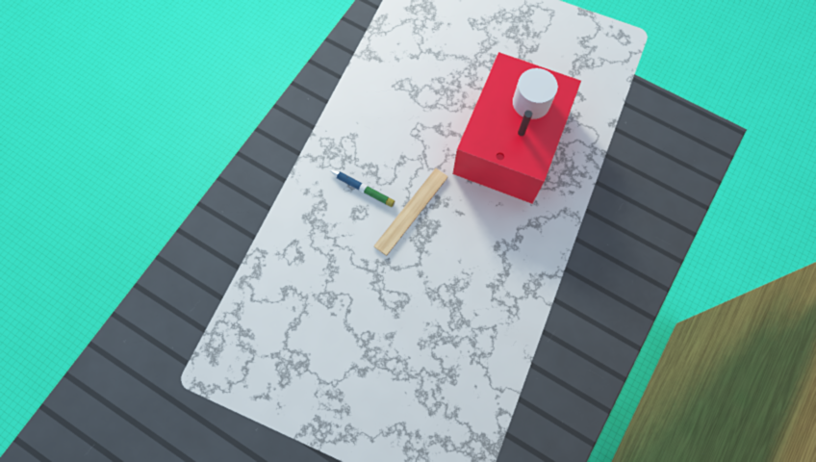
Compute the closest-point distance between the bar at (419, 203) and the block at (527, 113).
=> 7 millimeters.
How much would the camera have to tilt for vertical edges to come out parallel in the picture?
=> 71 degrees.
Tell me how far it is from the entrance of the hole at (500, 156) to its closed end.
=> 4 millimeters.
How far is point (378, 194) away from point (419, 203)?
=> 47 millimeters.
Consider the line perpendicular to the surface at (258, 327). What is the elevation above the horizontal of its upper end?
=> 90 degrees.
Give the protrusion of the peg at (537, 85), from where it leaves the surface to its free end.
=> 35 millimeters.
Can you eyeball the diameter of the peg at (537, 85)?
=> 41 millimeters.
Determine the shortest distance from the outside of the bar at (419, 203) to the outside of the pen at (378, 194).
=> 11 millimeters.
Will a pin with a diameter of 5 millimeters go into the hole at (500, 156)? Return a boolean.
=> True
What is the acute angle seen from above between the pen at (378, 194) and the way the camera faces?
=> 61 degrees.
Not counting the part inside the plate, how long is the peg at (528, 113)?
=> 41 millimeters.
